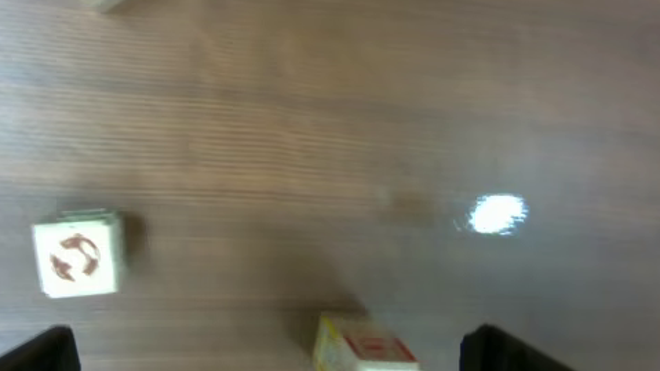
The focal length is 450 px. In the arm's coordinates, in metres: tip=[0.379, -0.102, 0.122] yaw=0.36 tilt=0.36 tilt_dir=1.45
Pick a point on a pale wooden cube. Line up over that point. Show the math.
Pale wooden cube: at (79, 239)
Spot straight below the gripper: (230, 218)
Gap right in the picture ≈ -0.065 m
Gap up in the picture ≈ -0.001 m
Picture right, in the arm's axes = (cos(yaw), sin(yaw)) = (cos(0.36), sin(0.36)) = (0.936, 0.352)
Picture up, in the arm's axes = (-sin(yaw), cos(yaw)) = (-0.352, 0.936)
Move = gap right * picture right + gap up * picture up = -0.065 * (0.936, 0.352) + (-0.001) * (-0.352, 0.936) = (-0.060, -0.024) m
New position = tip + move = (0.379, -0.102) + (-0.060, -0.024) = (0.319, -0.126) m
Distance to move = sqrt((-0.060)^2 + (-0.024)^2) = 0.065 m
Lined up already (within 0.02 m)? 0.065 >= 0.02, so no
